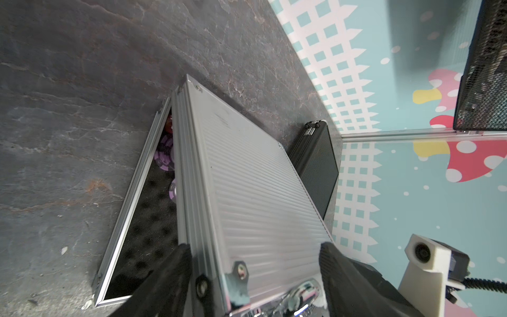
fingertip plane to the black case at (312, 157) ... 318 millimeters.
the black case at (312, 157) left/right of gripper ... Right.
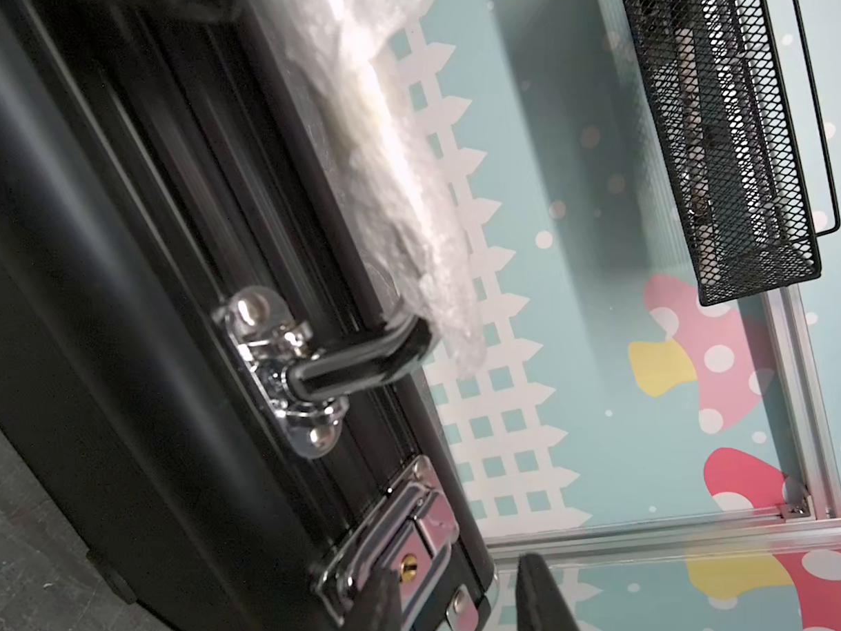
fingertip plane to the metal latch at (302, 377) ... 20 millimeters.
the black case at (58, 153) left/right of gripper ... Left.
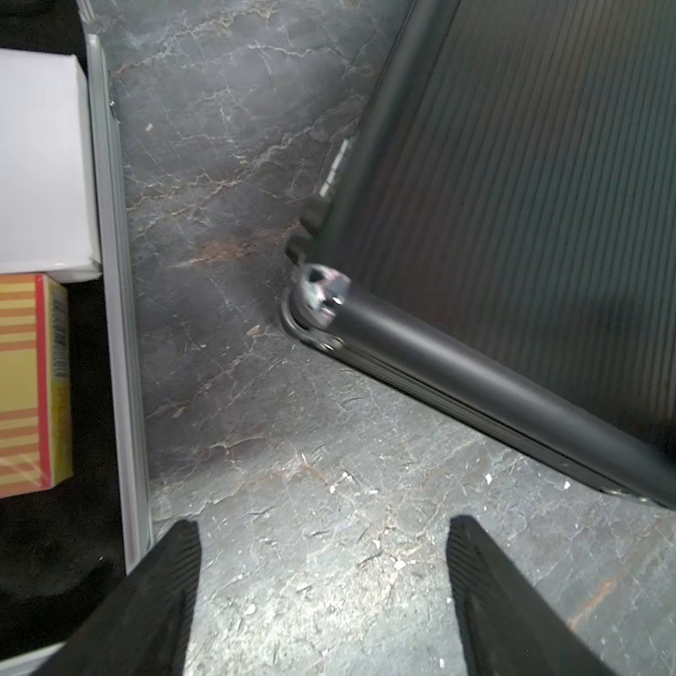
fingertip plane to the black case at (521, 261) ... 75 millimeters.
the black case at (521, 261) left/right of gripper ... Right.
